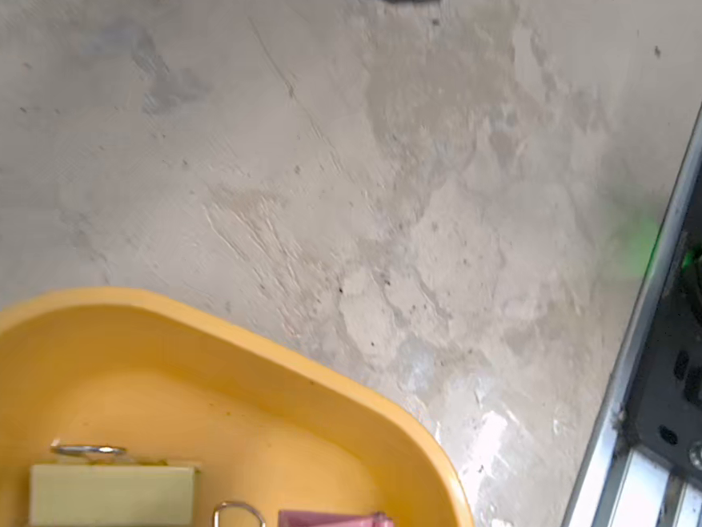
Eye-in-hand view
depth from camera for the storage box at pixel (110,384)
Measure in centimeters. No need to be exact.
21cm, roughly.

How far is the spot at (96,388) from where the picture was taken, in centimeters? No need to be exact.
About 21cm from the camera.

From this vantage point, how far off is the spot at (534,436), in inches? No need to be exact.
It's roughly 9in from the lens.

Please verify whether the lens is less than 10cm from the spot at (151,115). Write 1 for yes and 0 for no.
0

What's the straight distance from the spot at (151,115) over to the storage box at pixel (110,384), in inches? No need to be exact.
Estimated: 5in.

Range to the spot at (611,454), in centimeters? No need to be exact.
Approximately 24cm.

